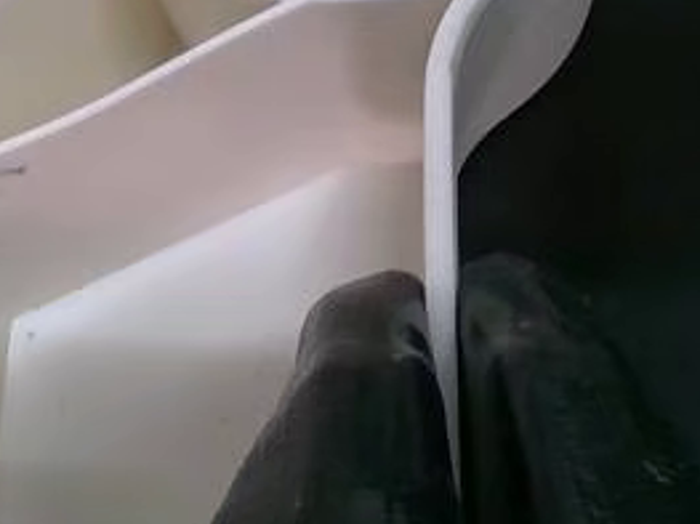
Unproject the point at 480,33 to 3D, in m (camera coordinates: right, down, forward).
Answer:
(0.012, -0.022, 0.104)

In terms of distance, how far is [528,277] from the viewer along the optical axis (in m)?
0.086

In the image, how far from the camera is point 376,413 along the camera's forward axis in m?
0.069

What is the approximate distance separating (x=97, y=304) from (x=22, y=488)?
2.5 cm

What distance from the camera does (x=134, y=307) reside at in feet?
0.460

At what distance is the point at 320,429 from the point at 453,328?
2.0 cm

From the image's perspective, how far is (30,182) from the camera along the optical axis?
119 mm

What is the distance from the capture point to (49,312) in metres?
0.143

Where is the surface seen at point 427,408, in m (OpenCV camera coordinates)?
(0.005, 0.010, 0.071)

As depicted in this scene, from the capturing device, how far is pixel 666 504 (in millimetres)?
62

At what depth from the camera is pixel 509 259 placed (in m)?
0.091

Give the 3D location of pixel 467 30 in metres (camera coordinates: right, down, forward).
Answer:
(0.010, -0.020, 0.095)

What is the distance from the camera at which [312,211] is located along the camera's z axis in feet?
0.452

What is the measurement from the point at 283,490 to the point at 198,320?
0.074 metres

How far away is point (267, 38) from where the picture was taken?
107 millimetres
